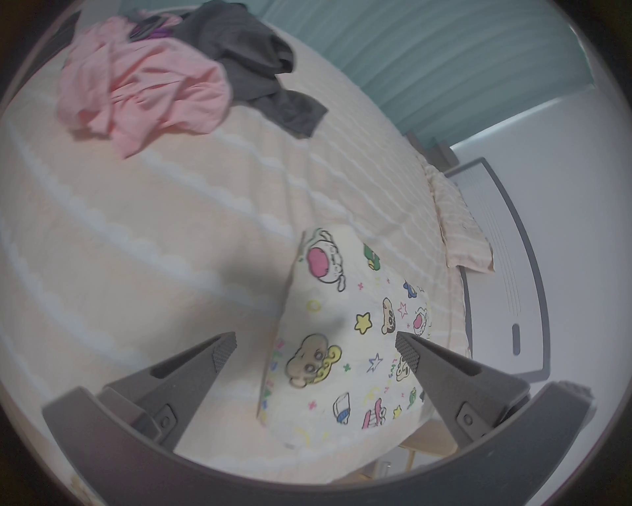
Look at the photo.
Operator: Answer this for the image: the spot at pixel column 356, row 128 closer to the camera than the spot at pixel column 189, row 200? (Y/N)
Robot: N
Operator: In terms of depth, which comes first from the camera: the spot at pixel column 355, row 356 or the spot at pixel column 417, row 306?
Robot: spot at pixel column 355, row 356
Operator: Tell me how far into the scene the spot at pixel column 190, row 175 sits, measured from the camera. [metres]
Robot: 0.132
Operator: Identify whichever of the spot at pixel column 241, row 275 and the spot at pixel column 345, row 202 lies farther from the camera.
Robot: spot at pixel column 345, row 202
